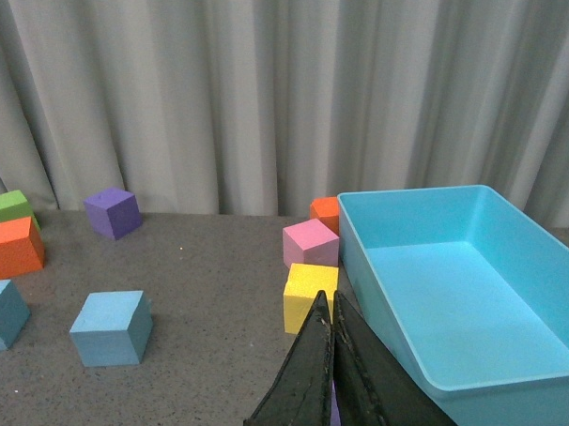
Question: How far does the surface at column 134, row 198 lie from the point of view of this shot? In cm, please.
Answer: 65

Question: I need to know: is the surface at column 228, row 73 nearer the camera than the surface at column 441, row 298 is? Reply YES or NO.
Answer: NO

Question: The surface at column 359, row 7 further away than the surface at column 489, row 376? Reply YES or NO.
Answer: YES

Question: i need the depth for the surface at column 415, row 85
In cm, please.
Answer: 58

